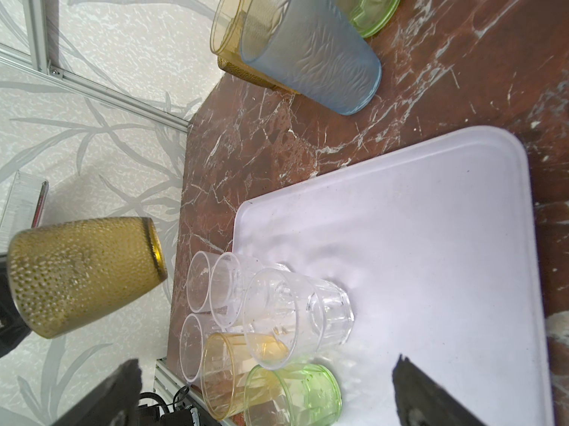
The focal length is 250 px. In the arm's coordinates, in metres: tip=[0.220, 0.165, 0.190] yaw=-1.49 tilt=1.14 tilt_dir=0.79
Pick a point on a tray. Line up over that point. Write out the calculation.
Tray: at (412, 226)
Where the gripper would land: (451, 338)
Gap right in the image ≈ -0.013 m
Gap up in the image ≈ 0.088 m
Image right, in the arm's axes = (cos(yaw), sin(yaw)) = (cos(-1.49), sin(-1.49)) = (0.081, -0.997)
Image up, in the arm's axes = (-sin(yaw), cos(yaw)) = (0.997, 0.081)
Move = gap right * image right + gap up * image up = -0.013 * (0.081, -0.997) + 0.088 * (0.997, 0.081) = (0.087, 0.020) m
Target = tip + move = (0.220, 0.165) + (0.087, 0.020) = (0.307, 0.185) m
Distance to move = sqrt(0.087^2 + 0.020^2) = 0.089 m
Lined up already (within 0.02 m)? 0.089 >= 0.02, so no
